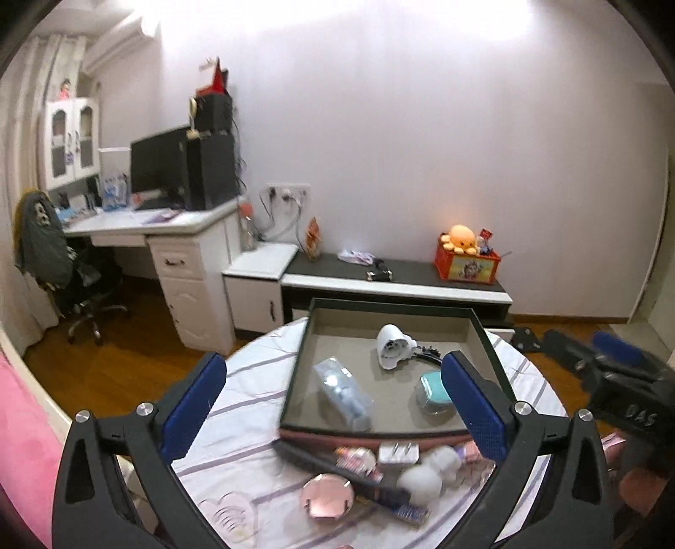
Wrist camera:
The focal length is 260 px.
Query: Estimate how far from the lens the teal oval case seen at (430, 391) is.
a: 281 mm b: 831 mm c: 404 mm d: 579 mm
Result: a
Query: Tell me the distance from the viewpoint to the white plug adapter seen at (392, 347).
a: 536 mm b: 366 mm
Result: b
Query: Which of the pink round compact seen at (327, 501) and the black comb seen at (338, 469) is the camera farther from?
a: the pink round compact b: the black comb
Result: b
Query: how far behind the dark-rimmed tray seen at (302, 351), depth-wise, is the surface at (446, 71)?
a: 1105 mm b: 598 mm c: 324 mm
Result: b
Query: Estimate depth: the low cabinet seen at (397, 283).
a: 1944 mm b: 3109 mm c: 4972 mm d: 1215 mm
Result: d
